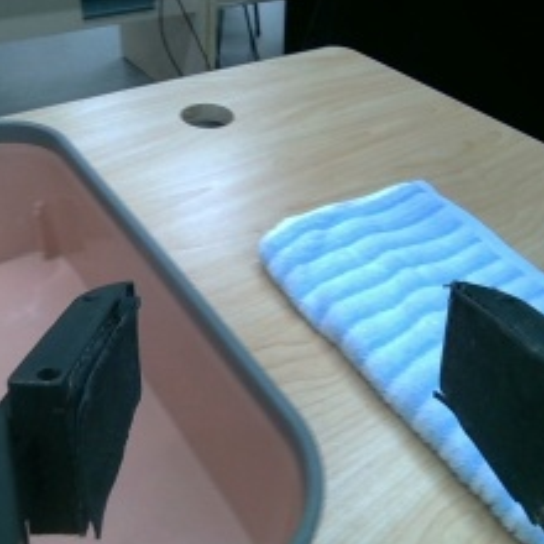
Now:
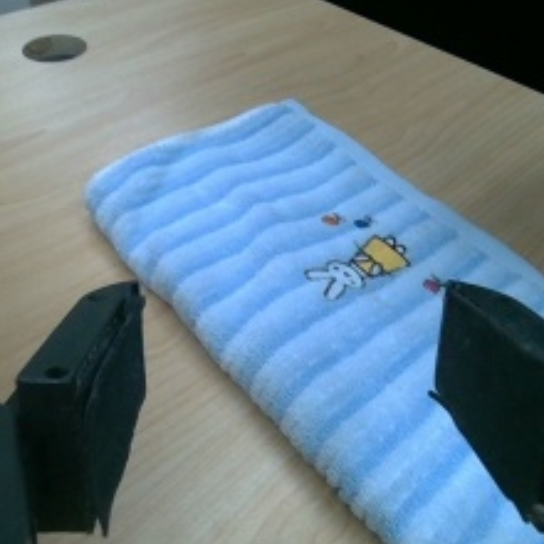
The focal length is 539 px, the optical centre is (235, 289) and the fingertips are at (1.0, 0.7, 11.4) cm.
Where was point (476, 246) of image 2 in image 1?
out of view
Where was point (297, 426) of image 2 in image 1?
[458, 451]
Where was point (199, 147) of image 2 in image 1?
[349, 215]
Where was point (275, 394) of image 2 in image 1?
[438, 424]
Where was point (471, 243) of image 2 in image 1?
out of view
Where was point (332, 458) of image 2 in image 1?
[489, 479]
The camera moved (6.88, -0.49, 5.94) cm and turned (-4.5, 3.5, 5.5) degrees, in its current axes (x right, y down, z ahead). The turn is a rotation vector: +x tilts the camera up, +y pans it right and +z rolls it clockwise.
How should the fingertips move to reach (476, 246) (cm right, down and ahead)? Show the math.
Match in image 1: out of view, so can't triangulate
Depth ~ 26.4 cm
Right of the camera = (x - centre x) * depth / focal length = (476 - 235) * 26.4 / 539 = 11.8 cm
Down from the camera = (y - centre y) * depth / focal length = (246 - 289) * 26.4 / 539 = -2.1 cm
From the fingertips = (right, down, depth) - fingertips = (11.8, -2.1, 26.4) - (1.0, 0.7, 11.4) = (10.8, -2.8, 15.0) cm
Would closing now pinch that exact spot? no
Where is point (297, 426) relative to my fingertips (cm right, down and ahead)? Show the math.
Match in image 1: (458, 451)
Lens distortion: small
With the camera's turn undone = (458, 451) rotated by (4.5, -3.5, -5.5) degrees = (428, 383)
Disparity in x = 428 - 297 = 131 px
Pixels from centre = 428 - 235 = 193 px
Depth = (focal length * move right - pixels from centre * move ahead) / disparity = (539 * 6.88 - 193 * 5.94) / 131 = (3708.32 - 1146.42) / 131 = 2561.9 / 131 = 19.6 cm
Right of the camera = (x - centre x) * depth / focal length = (297 - 235) * 19.6 / 539 = 2.3 cm
Down from the camera = (y - centre y) * depth / focal length = (426 - 289) * 19.6 / 539 = 5.0 cm
From the fingertips = (right, down, depth) - fingertips = (2.3, 5.0, 19.6) - (1.0, 0.7, 11.4) = (1.3, 4.3, 8.2) cm
Would closing now pinch that exact spot? no
